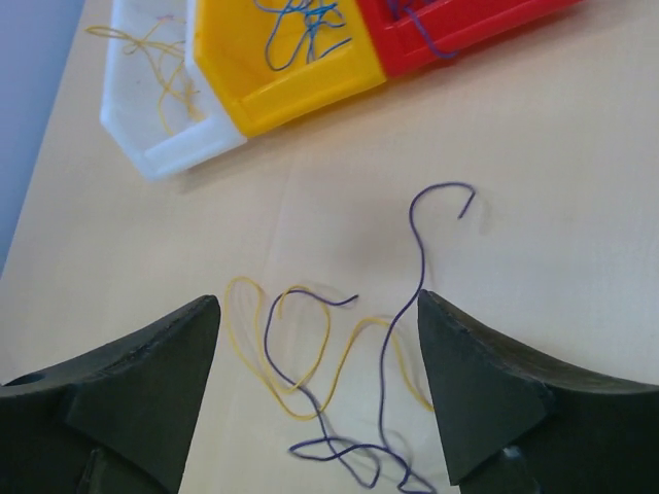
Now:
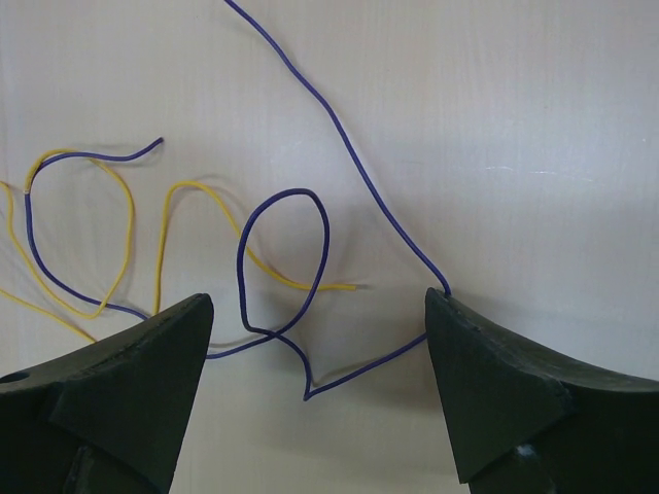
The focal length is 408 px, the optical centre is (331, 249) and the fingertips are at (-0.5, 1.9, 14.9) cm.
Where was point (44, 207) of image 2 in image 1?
[279, 316]
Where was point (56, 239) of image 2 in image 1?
[279, 335]
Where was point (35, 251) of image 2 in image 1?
[265, 338]
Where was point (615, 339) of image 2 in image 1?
out of view
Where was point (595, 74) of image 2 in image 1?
out of view
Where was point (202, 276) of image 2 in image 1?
[366, 387]
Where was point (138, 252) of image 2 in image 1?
[325, 358]
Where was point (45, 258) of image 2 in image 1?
[269, 345]
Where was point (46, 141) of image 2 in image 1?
[291, 277]
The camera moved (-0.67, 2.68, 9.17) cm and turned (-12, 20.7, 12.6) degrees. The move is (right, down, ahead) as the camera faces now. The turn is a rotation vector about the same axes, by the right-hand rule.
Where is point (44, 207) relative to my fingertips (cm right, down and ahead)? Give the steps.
In image 1: (279, 316)
Lens distortion: small
With the camera's turn undone = (279, 316) rotated by (12, -20.7, -12.6) degrees = (126, 261)
Shift in x = 126 − 44 = 82 px
Pixels from centre = 126 − 331 = -205 px
Depth = (focal length × move right − pixels from centre × move ahead) ÷ shift = (408 × (-0.67) − (-205) × 9.17) ÷ 82 = (-273.36 − (-1879.85)) ÷ 82 = 1606.49 ÷ 82 = 19.6 cm
Right of the camera ≈ -14.0 cm
Down from the camera ≈ -2.1 cm
From the fingertips = (right, down, depth) − fingertips = (-14.0, -2.1, 19.6) − (-0.5, 1.9, 14.9) = (-13.5, -4.0, 4.7) cm
Between the fingers? no
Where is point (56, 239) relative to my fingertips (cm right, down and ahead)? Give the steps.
In image 1: (279, 335)
Lens distortion: small
With the camera's turn undone = (279, 335) rotated by (12, -20.7, -12.6) degrees = (132, 280)
Shift in x = 132 − 56 = 76 px
Pixels from centre = 132 − 331 = -199 px
Depth = (focal length × move right − pixels from centre × move ahead) ÷ shift = (408 × (-0.67) − (-199) × 9.17) ÷ 76 = (-273.36 − (-1824.83)) ÷ 76 = 1551.47 ÷ 76 = 20.4 cm
Right of the camera ≈ -14.0 cm
Down from the camera ≈ -0.5 cm
From the fingertips = (right, down, depth) − fingertips = (-14.0, -0.5, 20.4) − (-0.5, 1.9, 14.9) = (-13.5, -2.4, 5.5) cm
Between the fingers? no
